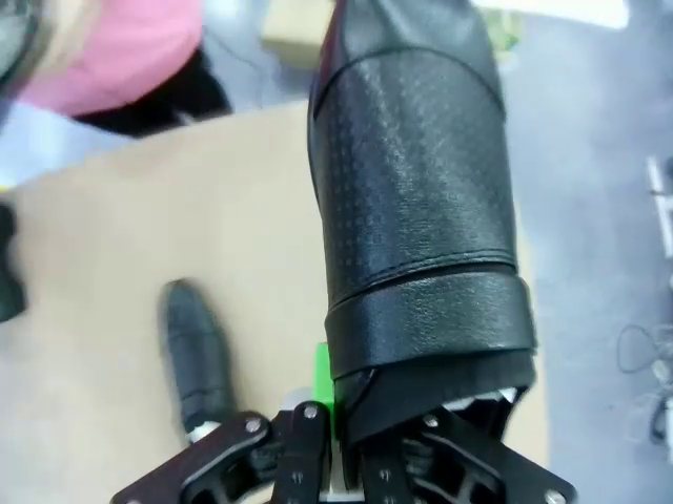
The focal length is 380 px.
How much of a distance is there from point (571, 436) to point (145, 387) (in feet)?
5.552

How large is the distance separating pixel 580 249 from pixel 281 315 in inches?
56.91

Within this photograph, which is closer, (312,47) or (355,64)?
(355,64)

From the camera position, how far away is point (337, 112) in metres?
0.111

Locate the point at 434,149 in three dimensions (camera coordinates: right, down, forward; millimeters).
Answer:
(27, -30, 99)

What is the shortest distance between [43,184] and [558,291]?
165.8cm

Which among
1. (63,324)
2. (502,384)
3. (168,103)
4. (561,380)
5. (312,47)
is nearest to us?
(502,384)

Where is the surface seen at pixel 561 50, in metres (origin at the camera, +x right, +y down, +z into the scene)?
(1.080, -1.010, 1.419)

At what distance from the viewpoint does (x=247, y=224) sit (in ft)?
1.533

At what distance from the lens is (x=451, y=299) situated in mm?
91

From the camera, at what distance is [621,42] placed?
1.445 meters

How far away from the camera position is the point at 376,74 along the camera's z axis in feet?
0.342

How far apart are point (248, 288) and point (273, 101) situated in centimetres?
110.6

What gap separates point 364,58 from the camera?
0.348ft

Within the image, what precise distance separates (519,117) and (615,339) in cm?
108.3

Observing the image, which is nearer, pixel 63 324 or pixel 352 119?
pixel 352 119

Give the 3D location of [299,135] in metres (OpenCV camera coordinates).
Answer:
(-0.049, -0.160, 0.474)

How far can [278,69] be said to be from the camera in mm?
1369

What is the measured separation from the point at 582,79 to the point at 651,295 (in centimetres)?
110.5

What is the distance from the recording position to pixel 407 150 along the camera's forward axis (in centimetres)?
10.0

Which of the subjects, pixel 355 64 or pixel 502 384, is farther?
pixel 355 64

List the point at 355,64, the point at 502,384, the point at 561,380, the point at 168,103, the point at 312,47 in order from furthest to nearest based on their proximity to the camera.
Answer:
the point at 561,380 → the point at 312,47 → the point at 168,103 → the point at 355,64 → the point at 502,384

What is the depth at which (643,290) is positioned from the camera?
1.402 meters
